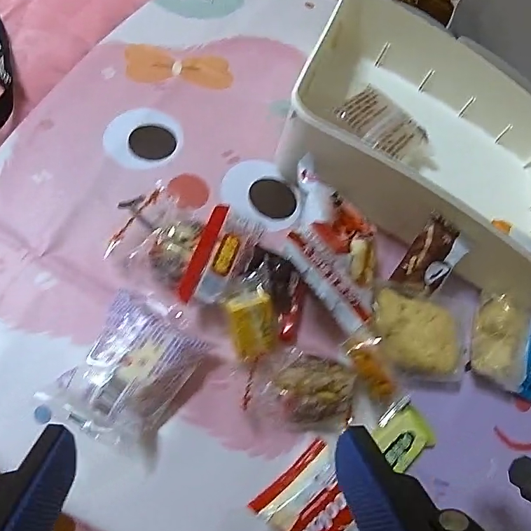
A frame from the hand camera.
1. A person stands in front of the camera, facing it. Which of their hands, right or left, is farther from the glossy brown chocolate-bar wrapper at [427, 256]?
(a) right (b) left
(a) right
2. Which side of the frame, right or left, would you cut away to lose the small yellow box-shaped sweet at [251, 323] while keeping the glossy brown chocolate-bar wrapper at [427, 256]?
(a) right (b) left
(b) left
